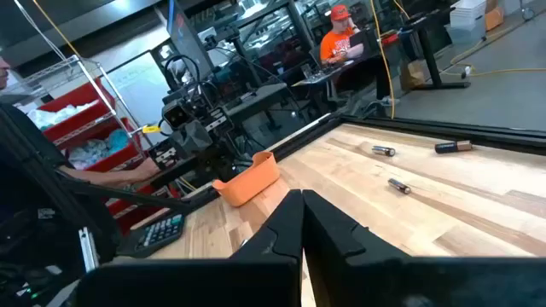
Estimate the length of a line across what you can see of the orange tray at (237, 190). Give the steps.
True span ≈ 14.4 cm
Edges: (222, 196), (275, 161)
Span in pixels = √((275 − 222)² + (196 − 161)²) = 64 px
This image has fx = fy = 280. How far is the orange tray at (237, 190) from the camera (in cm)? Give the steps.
Distance = focal length × true span / span in pixels = 280 × 14.4 / 64 = 63.0 cm
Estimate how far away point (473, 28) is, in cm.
301.3
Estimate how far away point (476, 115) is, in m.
2.08
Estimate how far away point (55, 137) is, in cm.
203.6
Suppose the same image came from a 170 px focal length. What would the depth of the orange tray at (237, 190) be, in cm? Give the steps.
Distance = focal length × true span / span in pixels = 170 × 14.4 / 64 = 38.2 cm
